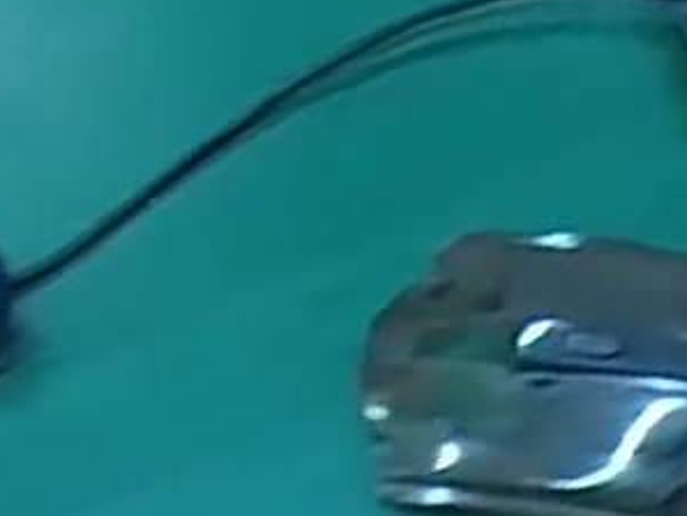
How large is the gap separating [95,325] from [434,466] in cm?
8.1

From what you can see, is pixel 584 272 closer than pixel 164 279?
Yes

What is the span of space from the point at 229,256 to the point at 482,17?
81 millimetres

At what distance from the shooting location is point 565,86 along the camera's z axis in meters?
0.346

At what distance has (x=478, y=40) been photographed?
355mm

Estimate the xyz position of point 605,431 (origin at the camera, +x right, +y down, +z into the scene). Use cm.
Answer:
(4.9, 3.2, 28.7)

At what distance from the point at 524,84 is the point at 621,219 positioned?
3.9 centimetres

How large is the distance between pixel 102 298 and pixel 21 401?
2.8 cm

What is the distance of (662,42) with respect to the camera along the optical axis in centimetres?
34.3

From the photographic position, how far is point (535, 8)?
1.166 ft

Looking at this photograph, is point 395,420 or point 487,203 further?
point 487,203

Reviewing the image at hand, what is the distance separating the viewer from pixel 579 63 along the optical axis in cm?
34.7

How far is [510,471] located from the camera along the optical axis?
29.1 cm

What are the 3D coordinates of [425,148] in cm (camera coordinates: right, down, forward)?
(1.8, -2.4, 34.9)

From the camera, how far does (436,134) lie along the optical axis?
0.349 m

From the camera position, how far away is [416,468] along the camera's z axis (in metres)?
0.295

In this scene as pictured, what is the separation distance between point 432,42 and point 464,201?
39 millimetres

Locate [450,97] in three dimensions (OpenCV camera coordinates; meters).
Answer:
(0.024, -0.036, 0.351)

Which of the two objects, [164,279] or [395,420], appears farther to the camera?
[164,279]

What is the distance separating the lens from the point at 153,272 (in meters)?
0.335

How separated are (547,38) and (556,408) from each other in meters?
0.098
